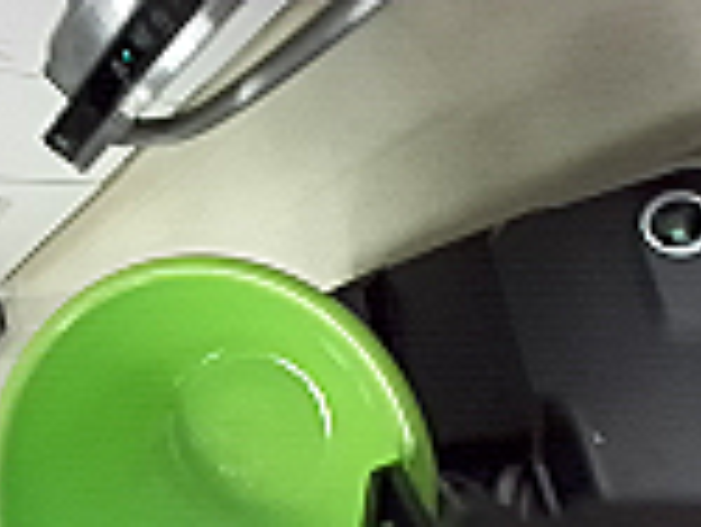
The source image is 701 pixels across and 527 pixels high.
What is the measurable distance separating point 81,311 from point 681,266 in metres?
0.465

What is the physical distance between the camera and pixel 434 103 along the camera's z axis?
2.941 feet

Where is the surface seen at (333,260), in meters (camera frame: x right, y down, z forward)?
(-0.036, -0.006, 1.078)

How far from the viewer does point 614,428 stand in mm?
475

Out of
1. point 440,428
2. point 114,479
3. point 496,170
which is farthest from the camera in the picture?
point 496,170

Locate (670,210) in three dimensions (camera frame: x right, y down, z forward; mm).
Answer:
(271, -45, 438)

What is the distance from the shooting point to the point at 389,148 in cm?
96.4

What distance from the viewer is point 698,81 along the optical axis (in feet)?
2.177

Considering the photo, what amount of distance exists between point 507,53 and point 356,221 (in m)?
0.408

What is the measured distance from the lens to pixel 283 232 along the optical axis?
117.8cm

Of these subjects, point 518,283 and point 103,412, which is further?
point 518,283

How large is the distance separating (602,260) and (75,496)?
0.464m

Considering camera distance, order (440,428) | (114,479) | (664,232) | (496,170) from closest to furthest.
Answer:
1. (114,479)
2. (664,232)
3. (440,428)
4. (496,170)

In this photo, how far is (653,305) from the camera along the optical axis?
0.458m

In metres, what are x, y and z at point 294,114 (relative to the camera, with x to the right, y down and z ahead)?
(-0.126, -0.333, 1.127)

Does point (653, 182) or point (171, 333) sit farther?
point (653, 182)

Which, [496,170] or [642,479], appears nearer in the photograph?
[642,479]

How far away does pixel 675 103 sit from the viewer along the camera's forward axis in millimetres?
679

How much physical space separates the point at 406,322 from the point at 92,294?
554mm

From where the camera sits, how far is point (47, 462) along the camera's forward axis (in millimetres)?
175

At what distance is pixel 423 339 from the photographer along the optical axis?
67.5 centimetres

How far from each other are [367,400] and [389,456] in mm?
20

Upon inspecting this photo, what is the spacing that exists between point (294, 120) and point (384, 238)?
0.361 meters
